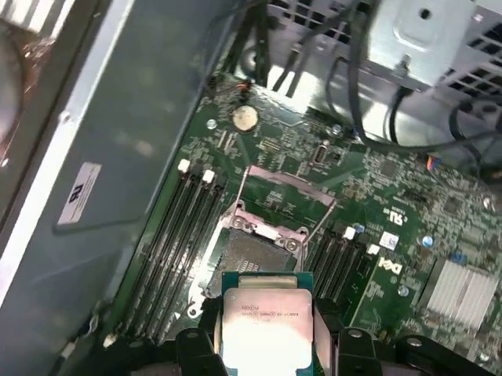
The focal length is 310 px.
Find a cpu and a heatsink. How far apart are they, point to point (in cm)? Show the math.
Cpu: at (267, 320), depth ~ 14.4 cm
Heatsink: at (464, 292), depth ~ 24.0 cm
Offset across the image ~ 16.1 cm
Depth offset = 24.0 - 14.4 = 9.6 cm
Straight-line distance = sqrt(offset across the image**2 + depth offset**2) = sqrt(16.1**2 + 9.6**2) = 18.7 cm
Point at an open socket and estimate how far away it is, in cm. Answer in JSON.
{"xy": [252, 249], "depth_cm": 24.8}
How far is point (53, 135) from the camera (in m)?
0.104
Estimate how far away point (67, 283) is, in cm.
16.5
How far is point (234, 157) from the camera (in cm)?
25.3
